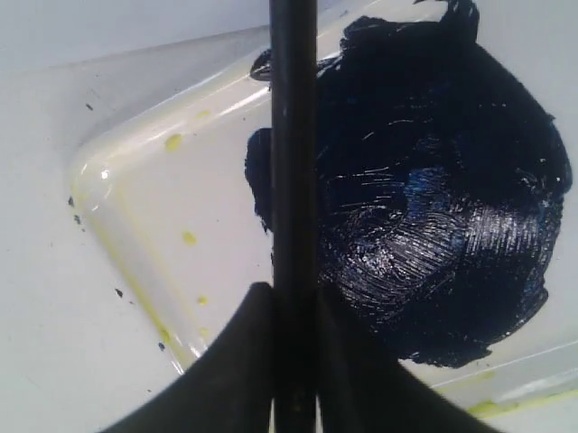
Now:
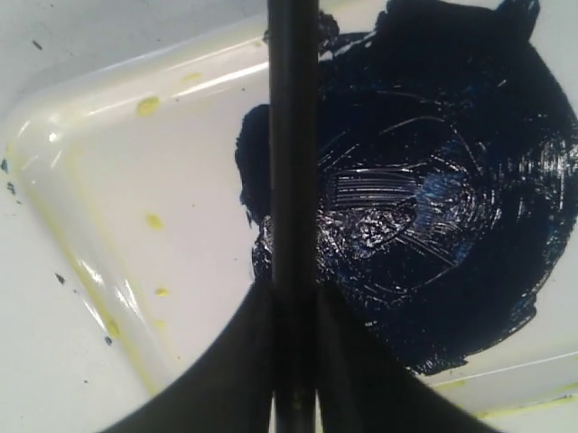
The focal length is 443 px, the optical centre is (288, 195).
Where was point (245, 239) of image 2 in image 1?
[263, 246]
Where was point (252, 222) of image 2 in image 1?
[267, 230]
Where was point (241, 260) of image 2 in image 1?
[263, 265]
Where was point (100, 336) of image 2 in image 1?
[155, 342]
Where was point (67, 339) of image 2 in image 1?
[129, 350]
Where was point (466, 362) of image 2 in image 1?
[489, 351]
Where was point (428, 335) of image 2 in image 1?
[444, 325]
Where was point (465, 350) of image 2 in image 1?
[486, 339]
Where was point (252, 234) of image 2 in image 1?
[269, 240]
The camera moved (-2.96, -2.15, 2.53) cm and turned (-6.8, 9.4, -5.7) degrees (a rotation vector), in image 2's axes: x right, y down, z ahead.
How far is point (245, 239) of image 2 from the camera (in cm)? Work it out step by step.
Same point in image 1: (263, 246)
Lens distortion: small
Corrected for the turn = (263, 246) rotated by (6.8, -9.4, 5.7) degrees = (187, 187)
Disparity in x = 187 - 245 = -58 px
Pixels from centre = 187 - 288 = -101 px
Depth = (focal length * move right - pixels from centre * move ahead) / disparity = (443 * (-2.96) - (-101) * 2.53) / (-58) = (-1311.28 - (-255.53)) / (-58) = -1055.75 / (-58) = 18.2 cm
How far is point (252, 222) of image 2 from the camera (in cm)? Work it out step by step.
Same point in image 1: (267, 230)
Lens distortion: small
Corrected for the turn = (267, 230) rotated by (6.8, -9.4, 5.7) degrees = (192, 172)
Disparity in x = 192 - 252 = -60 px
Pixels from centre = 192 - 288 = -96 px
Depth = (focal length * move right - pixels from centre * move ahead) / disparity = (443 * (-2.96) - (-96) * 2.53) / (-60) = (-1311.28 - (-242.88)) / (-60) = -1068.4 / (-60) = 17.8 cm
